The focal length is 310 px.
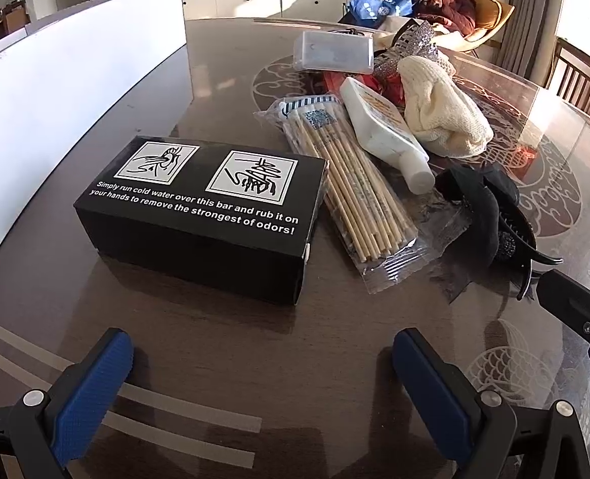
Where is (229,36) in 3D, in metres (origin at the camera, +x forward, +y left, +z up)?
(0.427, 0.097, 0.333)

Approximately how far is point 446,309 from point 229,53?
39.1 centimetres

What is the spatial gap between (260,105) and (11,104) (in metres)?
0.20

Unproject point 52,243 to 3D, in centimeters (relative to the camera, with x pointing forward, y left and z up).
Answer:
(14.9, 14.6, -0.1)

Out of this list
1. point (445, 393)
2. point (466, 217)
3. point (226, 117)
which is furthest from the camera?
point (226, 117)

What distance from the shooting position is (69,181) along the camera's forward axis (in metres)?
0.19

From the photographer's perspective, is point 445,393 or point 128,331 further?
point 128,331

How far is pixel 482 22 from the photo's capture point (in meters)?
1.39

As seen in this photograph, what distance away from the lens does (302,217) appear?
0.12 metres

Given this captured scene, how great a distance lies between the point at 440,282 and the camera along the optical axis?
6.10 inches

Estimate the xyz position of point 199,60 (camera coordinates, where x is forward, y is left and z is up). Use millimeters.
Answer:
(343, 116, 232)

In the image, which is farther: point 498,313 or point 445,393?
point 498,313

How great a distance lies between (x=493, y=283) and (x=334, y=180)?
0.11 m

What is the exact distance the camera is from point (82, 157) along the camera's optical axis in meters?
0.20

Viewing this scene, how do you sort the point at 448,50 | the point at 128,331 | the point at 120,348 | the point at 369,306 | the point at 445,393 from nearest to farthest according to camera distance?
the point at 445,393 < the point at 120,348 < the point at 128,331 < the point at 369,306 < the point at 448,50

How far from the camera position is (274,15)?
2.48 m

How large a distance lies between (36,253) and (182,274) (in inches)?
4.14

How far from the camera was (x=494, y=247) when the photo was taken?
143 millimetres

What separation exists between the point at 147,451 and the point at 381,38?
1.538 feet

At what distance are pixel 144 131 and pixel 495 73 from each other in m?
0.66

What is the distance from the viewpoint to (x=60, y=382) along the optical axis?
66 millimetres

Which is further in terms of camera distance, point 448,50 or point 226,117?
point 448,50

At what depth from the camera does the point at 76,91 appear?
19.6cm
